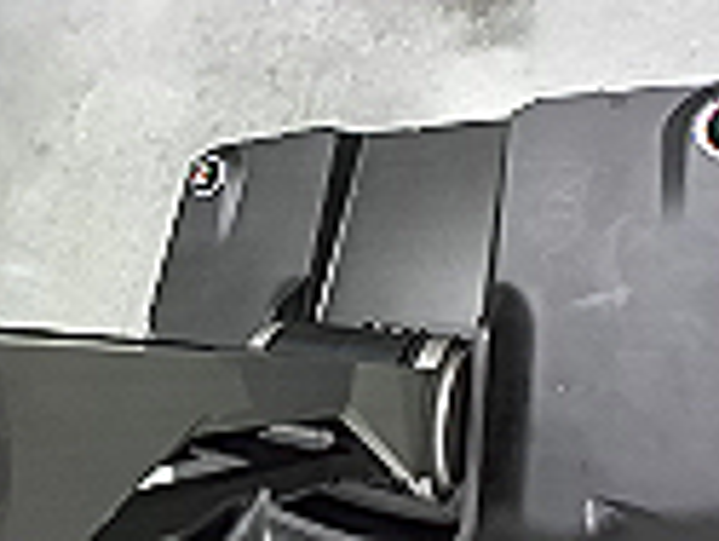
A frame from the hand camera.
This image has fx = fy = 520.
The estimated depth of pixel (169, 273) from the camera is 64.0 cm.
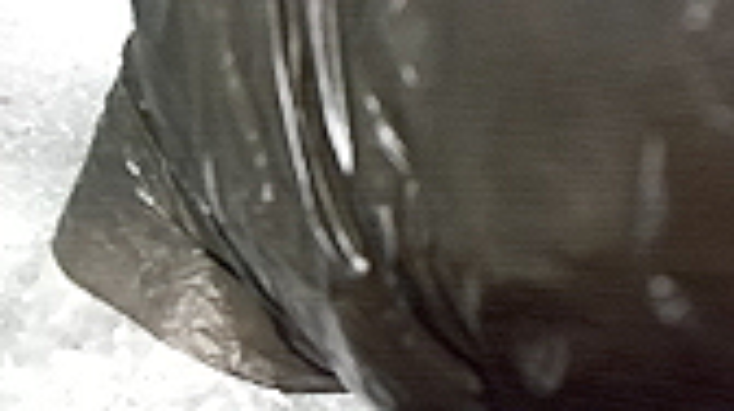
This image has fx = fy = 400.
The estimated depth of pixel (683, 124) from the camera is 6.9 cm.
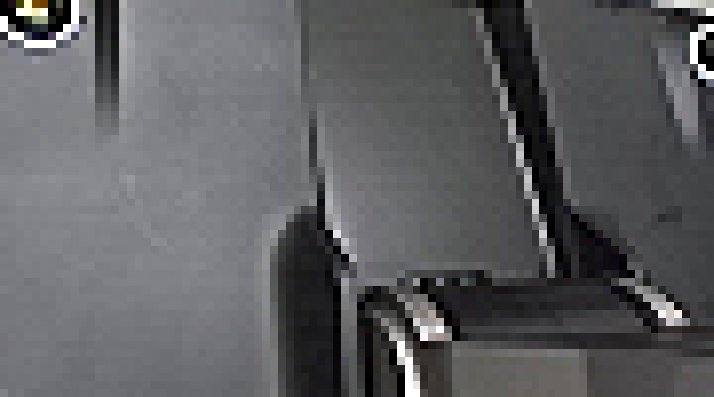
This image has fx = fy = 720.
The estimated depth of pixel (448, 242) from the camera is 52.2 cm.
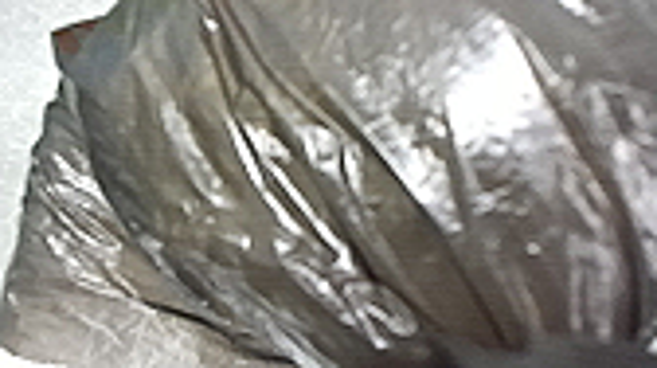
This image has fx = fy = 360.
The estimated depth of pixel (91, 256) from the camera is 17.1 cm.
